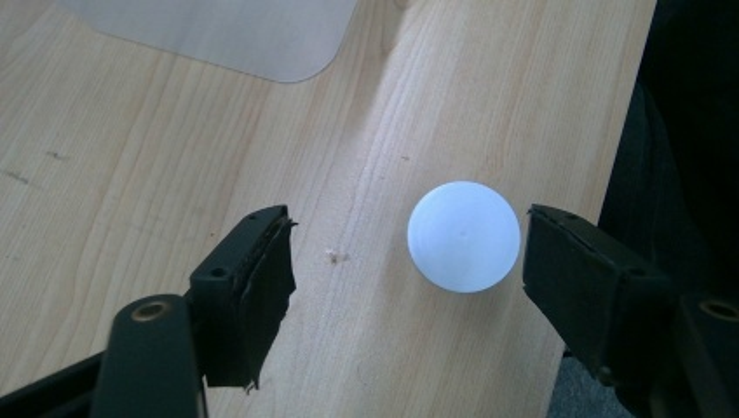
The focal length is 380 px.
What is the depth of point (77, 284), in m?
0.21
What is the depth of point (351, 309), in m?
0.19
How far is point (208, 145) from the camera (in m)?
0.21
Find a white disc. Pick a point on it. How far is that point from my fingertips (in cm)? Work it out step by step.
Where the fingertips would meet: at (401, 234), depth ≈ 11.4 cm
White disc: at (462, 225), depth ≈ 13.9 cm
Ahead = object depth - fingertip depth = 13.9 - 11.4 = 2.5 cm
Right of the fingertips ≈ 2.4 cm
Down from the fingertips ≈ -0.1 cm
Straight-line distance = sqrt(ahead^2 + right^2 + down^2) = sqrt(2.5^2 + 2.4^2 + (-0.1)^2) = 3.5 cm
